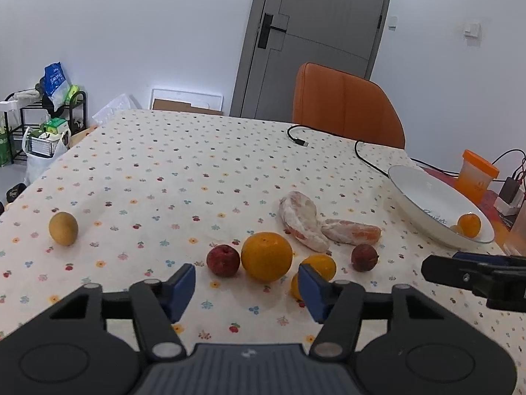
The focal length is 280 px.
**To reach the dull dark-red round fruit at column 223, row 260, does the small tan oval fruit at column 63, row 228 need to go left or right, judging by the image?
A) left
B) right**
B) right

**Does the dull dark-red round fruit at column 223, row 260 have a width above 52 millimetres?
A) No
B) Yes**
A) No

